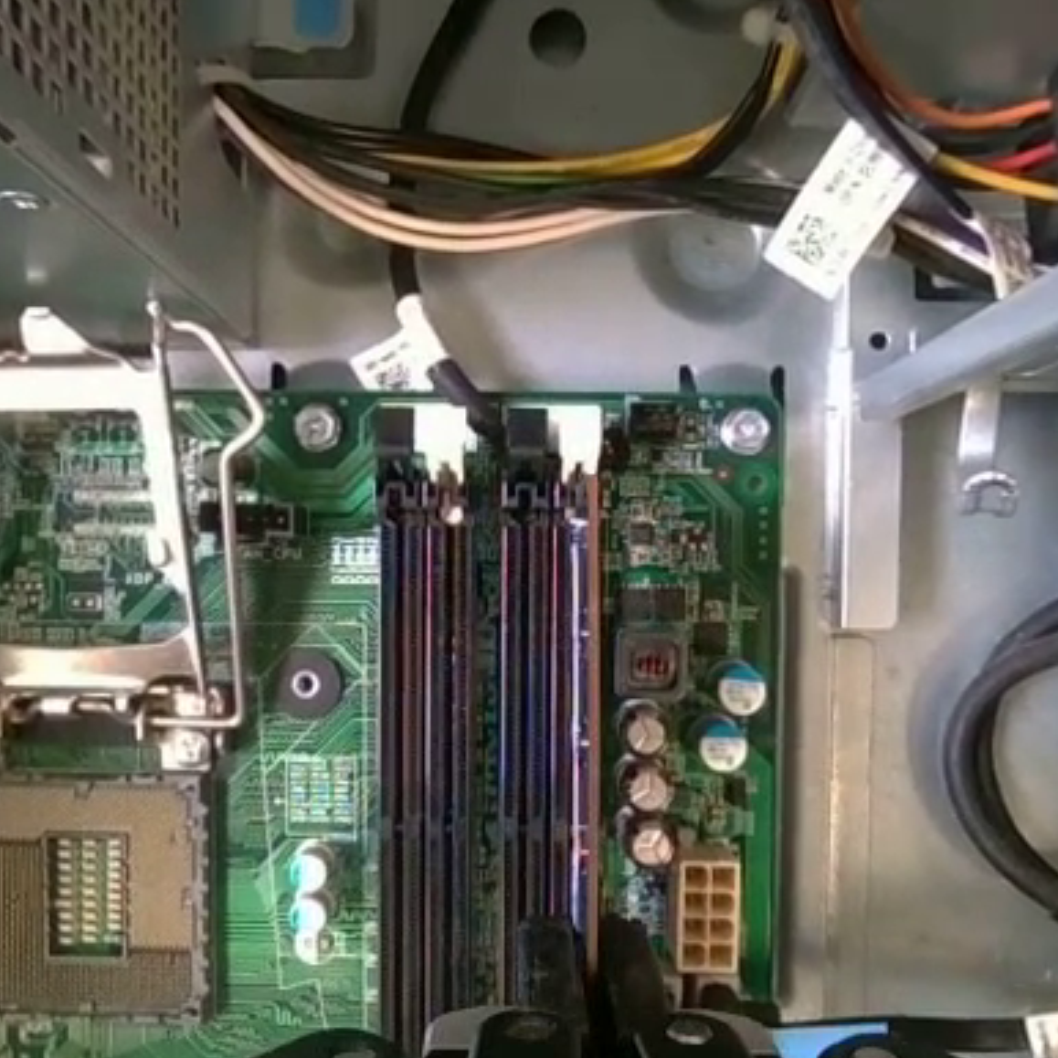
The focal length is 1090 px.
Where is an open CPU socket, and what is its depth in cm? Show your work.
Pixel: (86, 894)
Opposite edges: (87, 782), (87, 1012)
Span in pixels = 1012 - 782 = 230 px
Real span: about 4.0 cm
Distance from the camera = focal length * real span / span in pixels = 1090 * 4.0 / 230 = 19.0 cm
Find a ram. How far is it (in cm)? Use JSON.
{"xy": [585, 744], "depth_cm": 17.6}
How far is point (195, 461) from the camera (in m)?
0.181
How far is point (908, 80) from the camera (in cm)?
16.7
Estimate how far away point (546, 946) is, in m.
0.151
